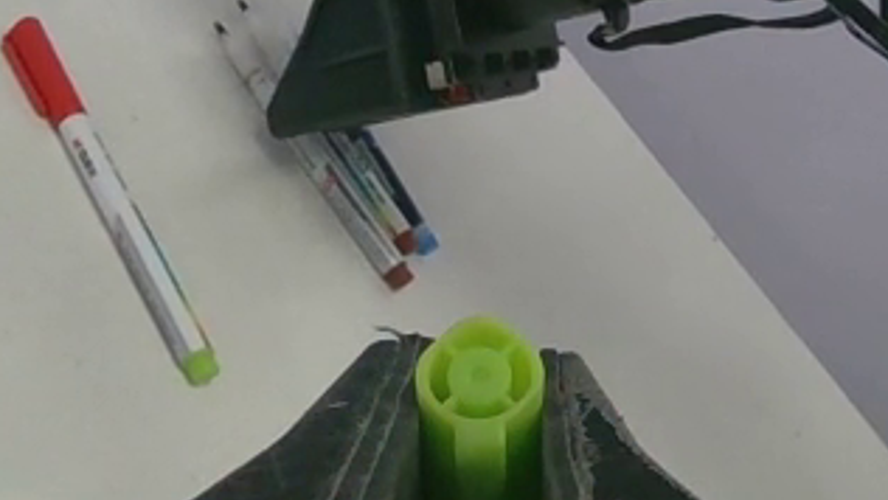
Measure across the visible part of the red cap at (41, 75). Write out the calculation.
Real size ~ 3.7 cm
Edge pixels: (16, 24), (64, 120)
Size in pixels = sqrt((64 - 16)**2 + (120 - 24)**2) = 107 px
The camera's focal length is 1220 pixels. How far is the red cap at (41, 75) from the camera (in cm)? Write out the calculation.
Distance = focal length * real size / size in pixels = 1220 * 3.7 / 107 = 42.2 cm
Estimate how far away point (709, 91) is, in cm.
77.8
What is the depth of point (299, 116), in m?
0.458
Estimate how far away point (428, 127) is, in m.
0.584
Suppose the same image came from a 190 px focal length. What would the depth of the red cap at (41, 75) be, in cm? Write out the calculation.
Distance = focal length * real size / size in pixels = 190 * 3.7 / 107 = 6.6 cm
